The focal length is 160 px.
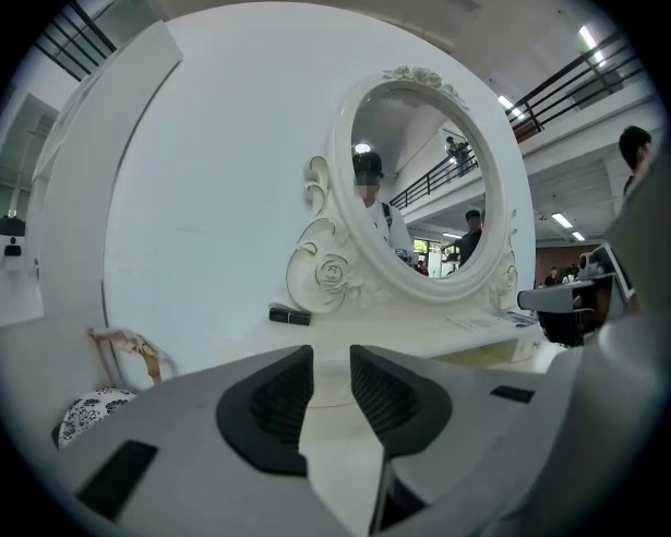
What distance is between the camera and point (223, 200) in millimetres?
299

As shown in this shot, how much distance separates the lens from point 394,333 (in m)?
0.31

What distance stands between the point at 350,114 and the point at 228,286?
1.504 feet

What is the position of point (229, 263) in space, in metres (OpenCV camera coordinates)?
(-0.220, -0.009, 0.307)

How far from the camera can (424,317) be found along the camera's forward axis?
0.33 meters

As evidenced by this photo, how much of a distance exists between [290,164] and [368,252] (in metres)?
0.24

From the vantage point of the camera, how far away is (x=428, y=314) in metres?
0.33

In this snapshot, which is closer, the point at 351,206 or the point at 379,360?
the point at 379,360

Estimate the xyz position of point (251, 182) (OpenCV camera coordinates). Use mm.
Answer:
(-177, -180, 300)

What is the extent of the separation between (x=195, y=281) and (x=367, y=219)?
39.1cm

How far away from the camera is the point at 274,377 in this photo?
66mm

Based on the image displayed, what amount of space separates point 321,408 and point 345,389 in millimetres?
45

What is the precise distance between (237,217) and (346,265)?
0.24 metres

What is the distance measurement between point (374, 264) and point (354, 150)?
24.1cm

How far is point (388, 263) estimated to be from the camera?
0.30 meters

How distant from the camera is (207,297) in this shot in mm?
308

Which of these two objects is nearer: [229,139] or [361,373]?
[361,373]

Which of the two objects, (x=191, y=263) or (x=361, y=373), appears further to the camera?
(x=191, y=263)

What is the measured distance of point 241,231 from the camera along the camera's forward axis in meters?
0.30

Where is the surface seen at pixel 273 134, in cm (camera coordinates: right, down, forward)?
(-14.0, -30.2, 29.5)

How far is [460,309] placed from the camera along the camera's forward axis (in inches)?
13.31
